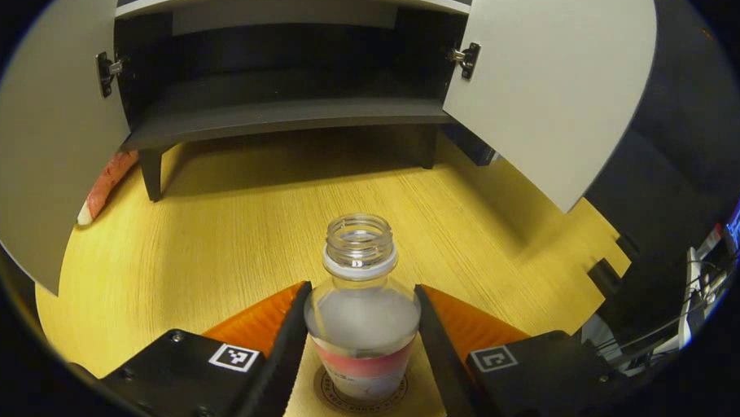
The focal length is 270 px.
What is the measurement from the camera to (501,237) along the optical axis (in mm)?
330

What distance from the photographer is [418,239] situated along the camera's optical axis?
1.027 ft

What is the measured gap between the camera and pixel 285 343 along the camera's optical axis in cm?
9.0

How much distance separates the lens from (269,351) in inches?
3.22

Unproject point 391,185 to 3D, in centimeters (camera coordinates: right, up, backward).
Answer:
(3.2, 3.8, -37.2)

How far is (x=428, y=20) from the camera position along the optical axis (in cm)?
32.4

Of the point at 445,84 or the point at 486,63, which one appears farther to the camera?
the point at 445,84

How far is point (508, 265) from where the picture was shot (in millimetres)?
298

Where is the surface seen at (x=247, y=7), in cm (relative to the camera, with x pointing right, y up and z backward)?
(-22.9, 41.4, -30.2)

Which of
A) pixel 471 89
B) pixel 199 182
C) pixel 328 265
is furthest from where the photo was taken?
pixel 199 182

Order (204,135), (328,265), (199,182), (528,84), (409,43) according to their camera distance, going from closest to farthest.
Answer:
(328,265)
(528,84)
(204,135)
(199,182)
(409,43)

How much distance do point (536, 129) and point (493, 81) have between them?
0.084 meters

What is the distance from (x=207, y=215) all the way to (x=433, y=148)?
0.346 m

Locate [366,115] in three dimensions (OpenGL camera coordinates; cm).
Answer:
(-0.3, 12.2, -28.2)

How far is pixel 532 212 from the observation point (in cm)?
37.0

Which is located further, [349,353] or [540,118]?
[540,118]

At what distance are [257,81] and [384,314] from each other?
0.410 metres

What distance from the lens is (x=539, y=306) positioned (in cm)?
25.8

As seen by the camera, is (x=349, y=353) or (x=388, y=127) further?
(x=388, y=127)

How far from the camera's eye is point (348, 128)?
459 mm

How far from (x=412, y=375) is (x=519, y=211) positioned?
12.36 inches

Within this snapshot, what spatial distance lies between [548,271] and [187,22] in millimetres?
776

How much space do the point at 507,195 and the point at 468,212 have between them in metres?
0.100
